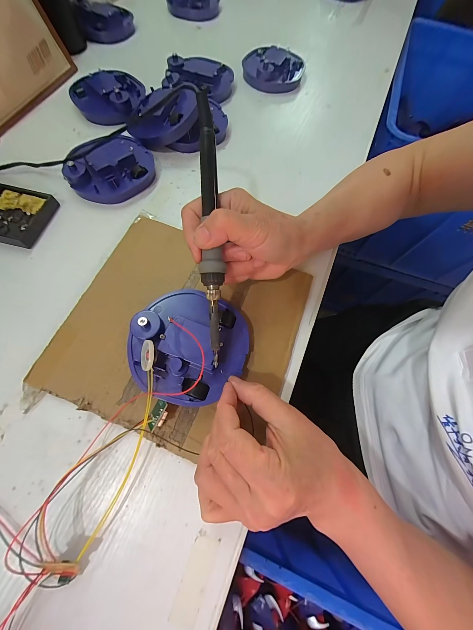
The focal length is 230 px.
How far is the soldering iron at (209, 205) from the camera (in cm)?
18.8
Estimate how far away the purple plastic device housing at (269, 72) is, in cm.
41.3
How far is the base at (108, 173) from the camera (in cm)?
30.5
